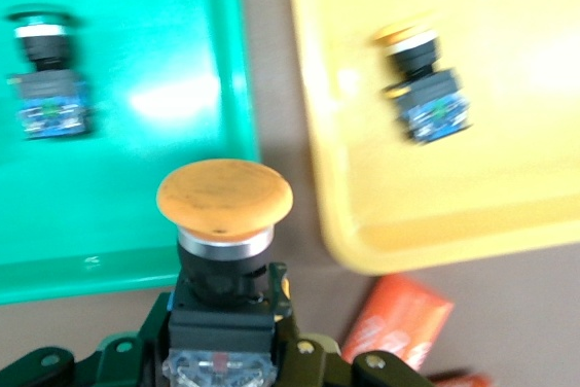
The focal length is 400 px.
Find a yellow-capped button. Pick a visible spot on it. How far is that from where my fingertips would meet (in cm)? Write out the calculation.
Where the fingertips would meet: at (227, 317), depth ≈ 16.4 cm
Yellow-capped button: at (224, 201), depth ≈ 12.5 cm
Forward = object depth − fingertip depth = 12.5 − 16.4 = -3.9 cm
Right of the fingertips ≈ 0.2 cm
Down from the fingertips ≈ -5.1 cm
Straight-line distance = √(forward² + right² + down²) = √((-3.9)² + 0.2² + (-5.1)²) = 6.4 cm
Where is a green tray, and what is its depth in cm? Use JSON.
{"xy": [35, 219], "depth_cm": 27.4}
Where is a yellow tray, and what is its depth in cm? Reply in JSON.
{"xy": [490, 190], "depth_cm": 28.7}
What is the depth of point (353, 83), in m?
0.272
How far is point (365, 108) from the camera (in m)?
0.275
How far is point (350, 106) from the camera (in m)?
0.274
